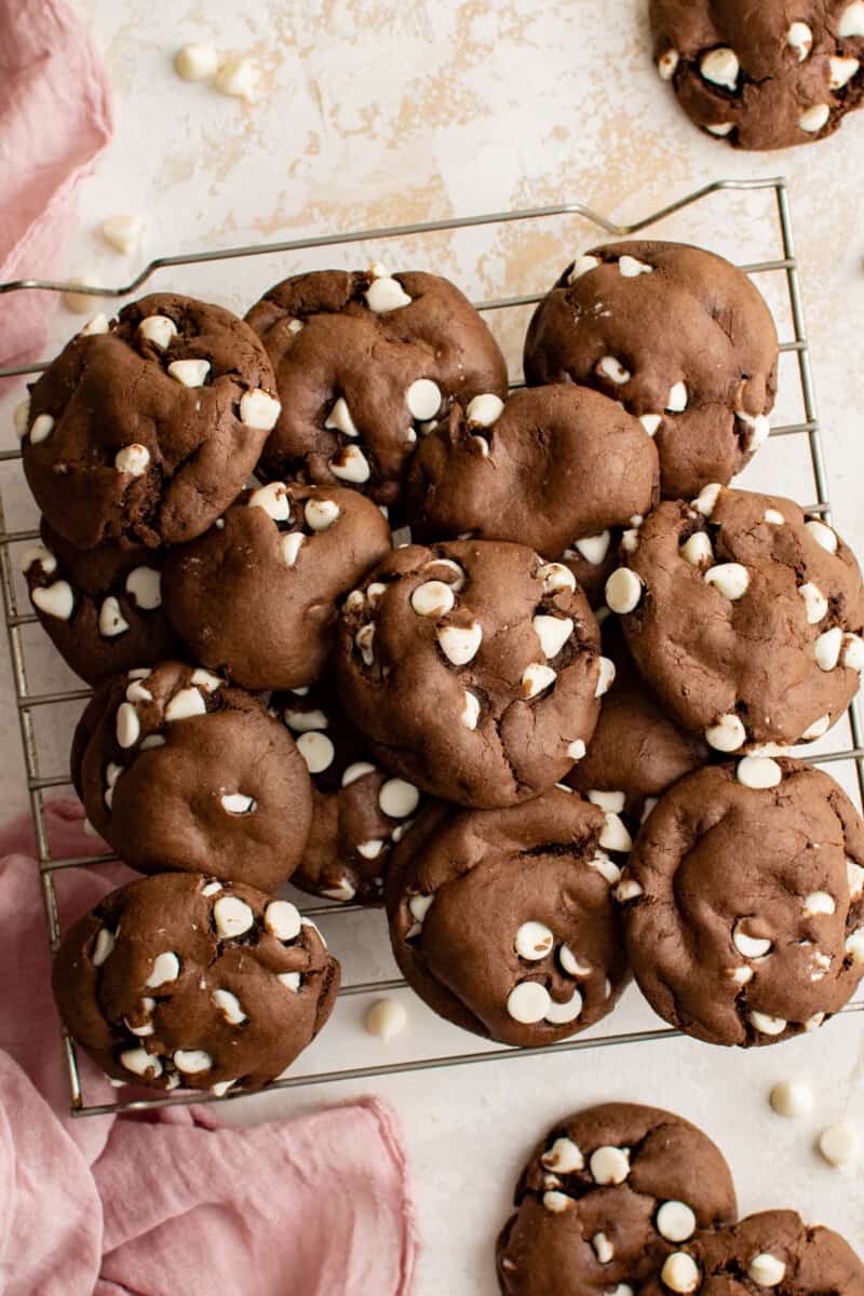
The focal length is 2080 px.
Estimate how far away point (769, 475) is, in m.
0.641
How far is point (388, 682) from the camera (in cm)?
53.3
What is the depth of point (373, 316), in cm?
57.1
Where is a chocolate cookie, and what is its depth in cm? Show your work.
Location: (193, 983)
Opposite edges: (53, 977), (336, 990)
Size in pixels = √((336 − 53)² + (990 − 977)²) = 283 px
Actual size ≈ 7.4 cm
Depth = focal length × actual size / size in pixels = 2080 × 7.4 / 283 = 54.4 cm
